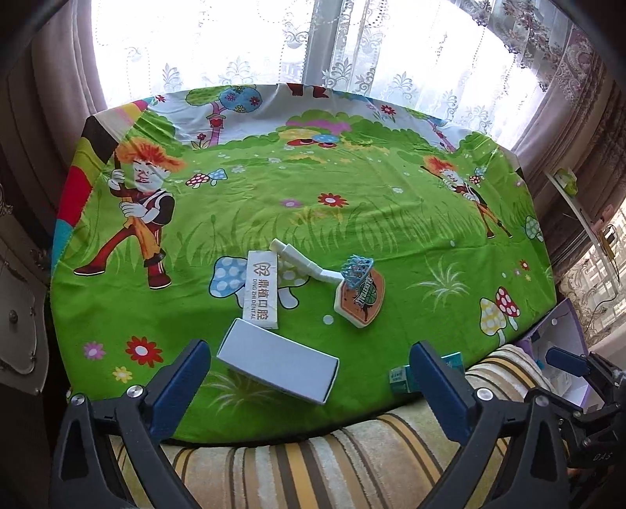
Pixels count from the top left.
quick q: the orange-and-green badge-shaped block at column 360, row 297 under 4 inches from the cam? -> Nope.
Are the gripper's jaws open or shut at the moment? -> The gripper is open.
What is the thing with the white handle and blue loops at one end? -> A brush-like tool
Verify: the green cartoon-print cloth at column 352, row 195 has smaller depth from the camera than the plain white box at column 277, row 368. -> Nope.
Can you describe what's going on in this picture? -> A round surface draped in a bright green cloth with cartoon figures, mushrooms and flowers stands in front of a window with lace curtains. A few small items, including pale boxes and a white-handled brush, lie on the cloth. Dark robot gripper parts reach in from the bottom, above a striped cushioned seat.
